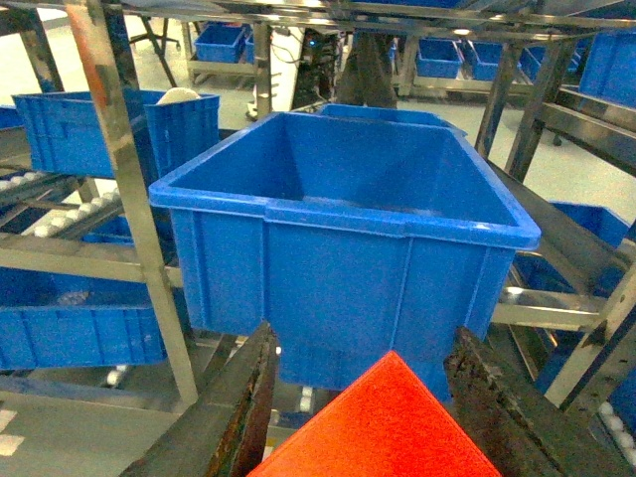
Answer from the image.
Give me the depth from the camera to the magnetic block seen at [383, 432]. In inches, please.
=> about 2.5 in
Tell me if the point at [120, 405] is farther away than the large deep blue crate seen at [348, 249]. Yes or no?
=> yes
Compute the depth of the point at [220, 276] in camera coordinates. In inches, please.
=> about 15.8 in
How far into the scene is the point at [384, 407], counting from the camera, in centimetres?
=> about 6.7 cm
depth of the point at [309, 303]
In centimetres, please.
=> about 40.3 cm
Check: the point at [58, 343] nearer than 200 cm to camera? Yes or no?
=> yes
